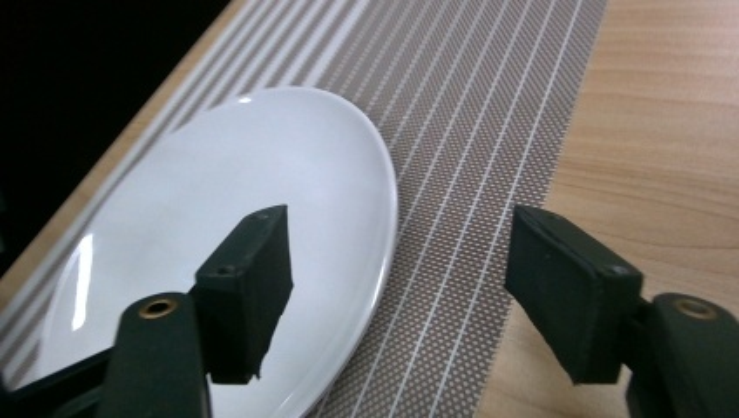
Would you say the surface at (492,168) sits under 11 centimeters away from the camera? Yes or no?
no

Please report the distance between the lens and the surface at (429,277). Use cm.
15 centimeters

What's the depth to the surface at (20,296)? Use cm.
26 centimeters

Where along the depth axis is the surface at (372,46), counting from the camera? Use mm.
241 millimeters

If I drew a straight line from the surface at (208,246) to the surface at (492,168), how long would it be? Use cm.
15 centimeters

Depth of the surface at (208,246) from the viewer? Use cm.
21 centimeters

